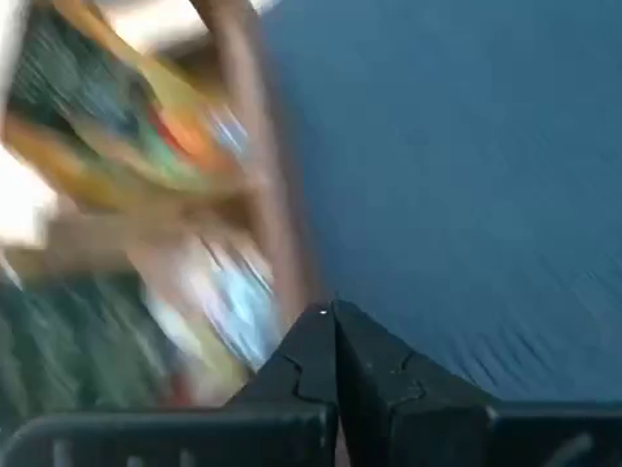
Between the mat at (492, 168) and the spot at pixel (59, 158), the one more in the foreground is the mat at (492, 168).
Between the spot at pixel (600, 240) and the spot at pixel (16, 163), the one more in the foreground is the spot at pixel (600, 240).
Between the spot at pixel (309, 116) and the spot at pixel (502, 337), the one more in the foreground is the spot at pixel (502, 337).
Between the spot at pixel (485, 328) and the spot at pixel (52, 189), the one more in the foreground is the spot at pixel (485, 328).
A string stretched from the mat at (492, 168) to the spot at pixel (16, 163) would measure 0.21m.
